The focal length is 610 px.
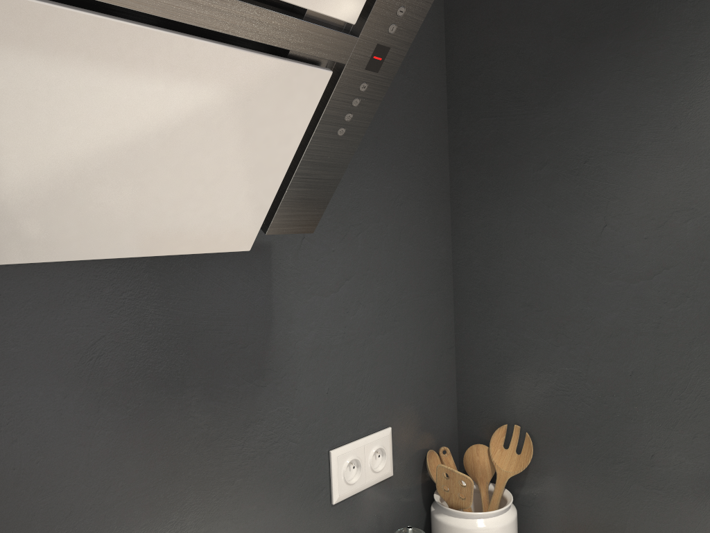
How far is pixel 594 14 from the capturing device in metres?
0.98

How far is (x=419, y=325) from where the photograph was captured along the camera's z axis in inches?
44.0

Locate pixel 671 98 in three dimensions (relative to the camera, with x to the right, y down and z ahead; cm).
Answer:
(47, -25, 91)

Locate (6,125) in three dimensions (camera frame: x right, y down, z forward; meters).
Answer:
(-0.26, -0.11, 0.47)

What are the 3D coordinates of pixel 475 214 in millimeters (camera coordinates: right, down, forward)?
(227, -98, 1152)

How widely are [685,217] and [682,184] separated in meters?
0.05

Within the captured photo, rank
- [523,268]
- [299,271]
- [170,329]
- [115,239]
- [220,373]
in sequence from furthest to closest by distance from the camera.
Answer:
[523,268], [299,271], [220,373], [170,329], [115,239]

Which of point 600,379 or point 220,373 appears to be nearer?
point 220,373

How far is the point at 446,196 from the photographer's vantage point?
1.18 meters

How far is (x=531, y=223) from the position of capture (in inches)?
42.4

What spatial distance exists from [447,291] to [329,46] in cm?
66

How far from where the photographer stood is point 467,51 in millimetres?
1142

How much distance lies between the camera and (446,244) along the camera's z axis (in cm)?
118

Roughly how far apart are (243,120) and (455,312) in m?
0.70

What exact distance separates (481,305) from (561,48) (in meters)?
0.47

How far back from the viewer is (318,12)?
57 centimetres

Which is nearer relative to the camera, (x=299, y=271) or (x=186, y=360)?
(x=186, y=360)

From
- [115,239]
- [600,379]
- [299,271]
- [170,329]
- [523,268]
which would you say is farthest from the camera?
[523,268]

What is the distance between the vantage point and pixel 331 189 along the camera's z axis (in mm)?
764

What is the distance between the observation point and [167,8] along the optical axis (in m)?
0.48

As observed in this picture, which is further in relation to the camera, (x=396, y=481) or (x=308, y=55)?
(x=396, y=481)

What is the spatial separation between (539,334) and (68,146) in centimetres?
83

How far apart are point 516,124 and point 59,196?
2.60 feet
